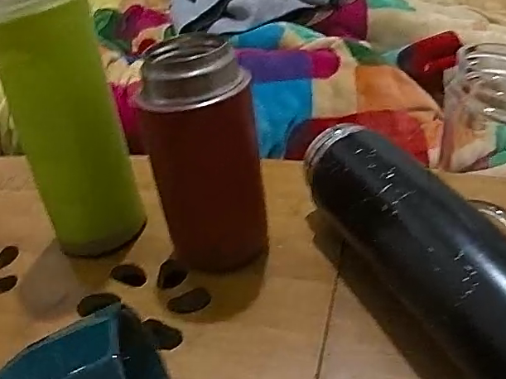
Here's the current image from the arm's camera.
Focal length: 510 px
### If you swept your eyes down from the top edge of the picture, which of the teal cup or the green bottle @ [40, 23] would you come to first?
The green bottle.

### From the viewpoint of someone looking back toward the camera, is the teal cup right of the red-brown flask?
Yes.

### Reading the photo as a north-up map, which of the green bottle @ [40, 23] or the red-brown flask would you reach first when walking in from its southern edge?
The red-brown flask.

### If the arm slides the teal cup to the right in the image, does that move it away from or toward the red-brown flask?
Toward.

